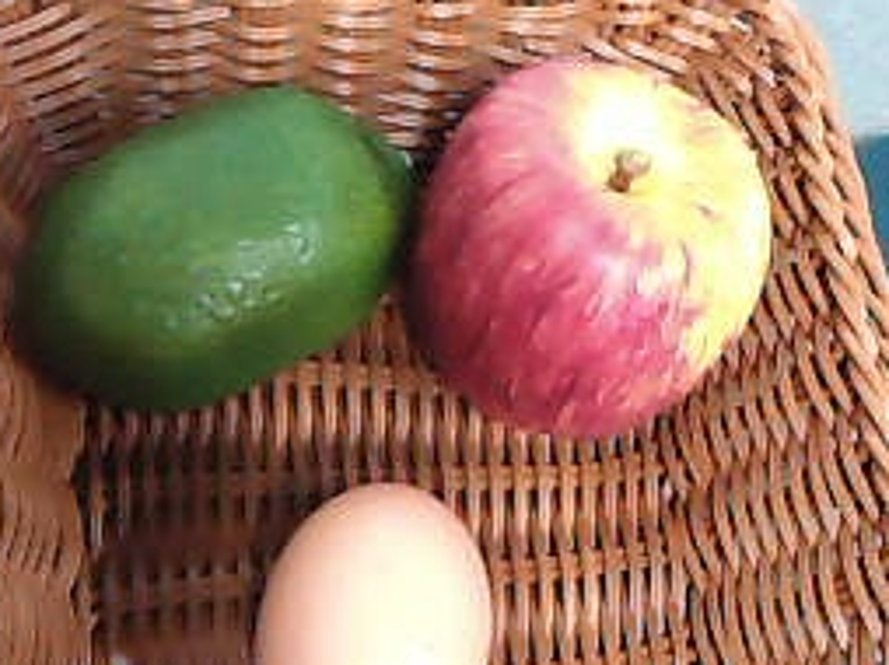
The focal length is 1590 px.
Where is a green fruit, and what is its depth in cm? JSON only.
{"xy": [225, 239], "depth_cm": 29.0}
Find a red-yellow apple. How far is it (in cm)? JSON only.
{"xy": [596, 218], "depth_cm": 29.4}
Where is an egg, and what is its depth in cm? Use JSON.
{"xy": [372, 638], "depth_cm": 28.2}
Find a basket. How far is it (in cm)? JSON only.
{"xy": [736, 568], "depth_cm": 33.7}
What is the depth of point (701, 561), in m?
0.345
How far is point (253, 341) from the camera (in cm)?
29.9
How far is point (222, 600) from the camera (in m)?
0.318
